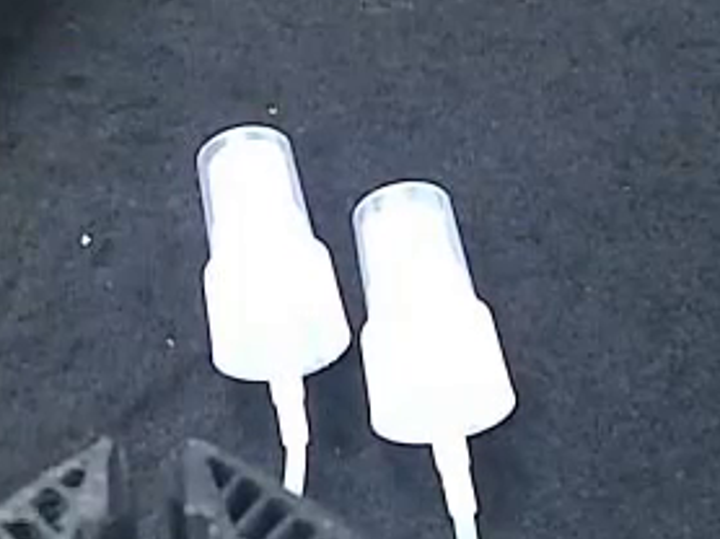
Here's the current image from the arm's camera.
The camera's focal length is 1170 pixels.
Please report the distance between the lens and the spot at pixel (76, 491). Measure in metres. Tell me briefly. The camera is 0.118 m from the spot at pixel (76, 491).
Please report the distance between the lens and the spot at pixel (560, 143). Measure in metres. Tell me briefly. The camera is 0.233 m from the spot at pixel (560, 143).
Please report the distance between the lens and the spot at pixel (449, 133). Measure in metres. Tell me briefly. The camera is 0.232 m from the spot at pixel (449, 133).
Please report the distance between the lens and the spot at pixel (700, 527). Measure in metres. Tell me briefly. The camera is 0.196 m from the spot at pixel (700, 527).
